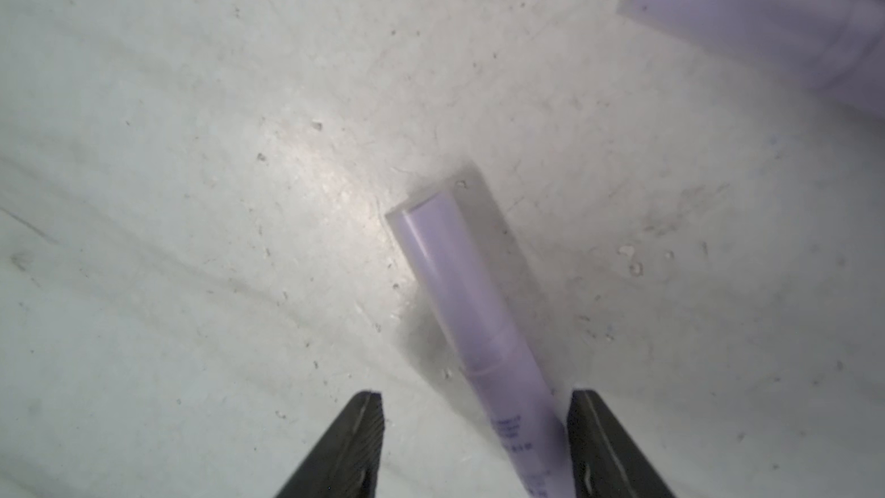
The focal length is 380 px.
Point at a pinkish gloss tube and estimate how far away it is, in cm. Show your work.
Pixel: (484, 337)
Endpoints: (462, 368), (522, 337)
Size in pixels = sqrt((522 - 462)^2 + (368 - 337)^2) = 68 px
Actual size: about 1.6 cm
Depth = focal length * actual size / size in pixels = 380 * 1.6 / 68 = 8.9 cm
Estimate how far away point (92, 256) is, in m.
0.121
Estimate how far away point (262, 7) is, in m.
0.094
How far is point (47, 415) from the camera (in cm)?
14.2
